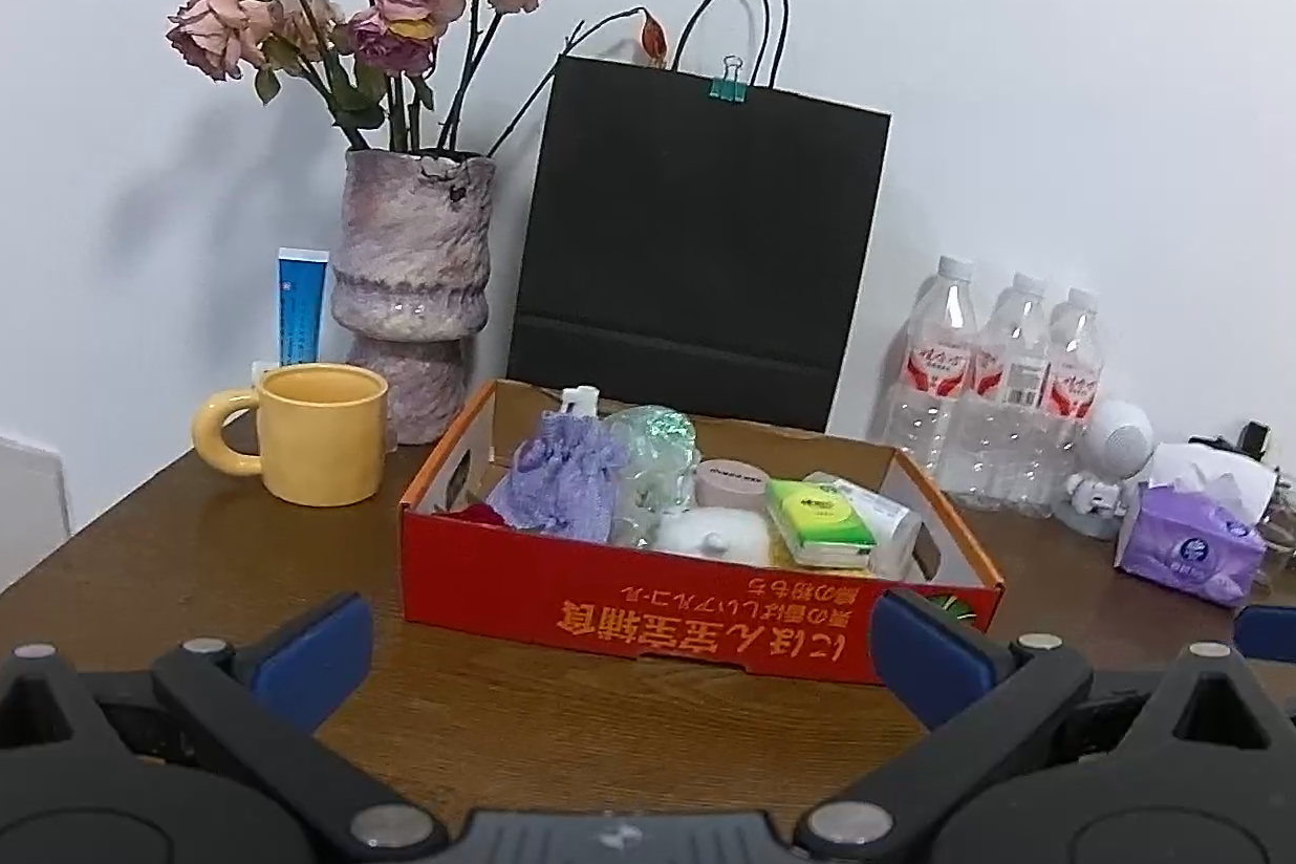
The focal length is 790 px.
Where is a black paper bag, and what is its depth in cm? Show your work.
Position in the image: (699, 246)
Endpoints: (537, 161), (873, 215)
Span in the image = sqrt((873 - 537)^2 + (215 - 161)^2) = 340 px
Physical span ≈ 25.1 cm
Depth = focal length * physical span / span in the image = 790 * 25.1 / 340 = 58.3 cm
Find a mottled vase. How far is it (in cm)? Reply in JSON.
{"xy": [413, 288], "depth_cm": 58.3}
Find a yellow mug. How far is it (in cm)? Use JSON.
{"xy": [317, 448], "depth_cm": 49.7}
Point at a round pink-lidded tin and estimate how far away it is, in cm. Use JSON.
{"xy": [731, 479], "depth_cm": 53.5}
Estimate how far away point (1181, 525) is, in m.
0.55
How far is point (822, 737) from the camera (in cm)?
36.3
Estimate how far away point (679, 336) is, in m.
0.58
